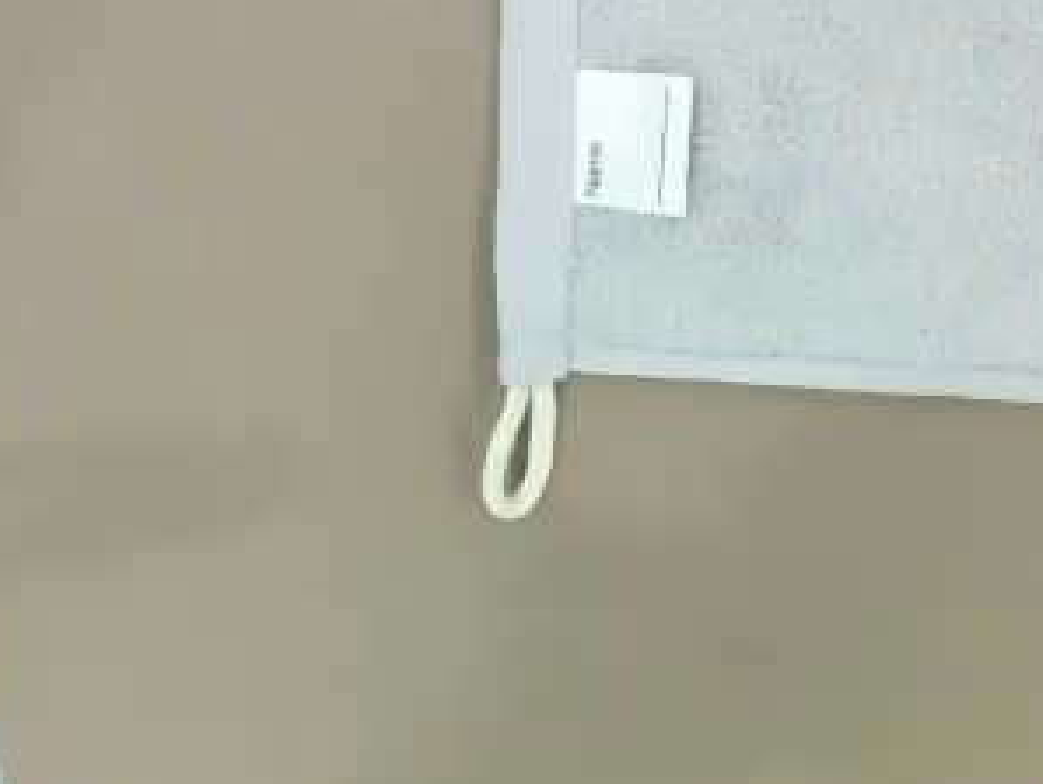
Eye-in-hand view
### i need the depth for the small white label
Reply in plain English.
Looking through the camera, the small white label is about 27.6 cm away.

### Looking at the picture, what's the actual width of the small white label? Reply in plain English.
The small white label has a width of 2.5 cm.

